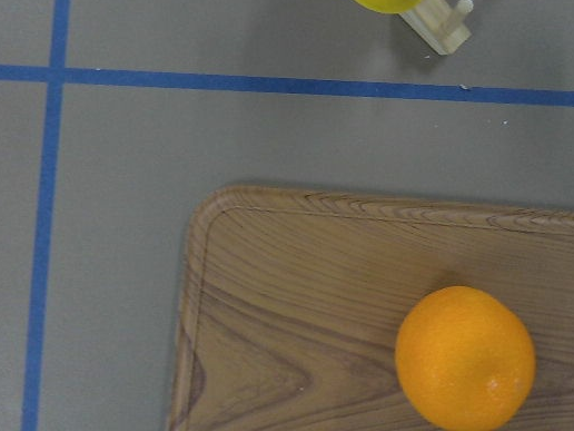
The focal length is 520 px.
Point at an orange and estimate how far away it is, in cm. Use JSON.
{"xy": [466, 363], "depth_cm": 27.2}
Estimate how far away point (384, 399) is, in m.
0.324
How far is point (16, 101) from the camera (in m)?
0.337
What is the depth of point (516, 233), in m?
0.330
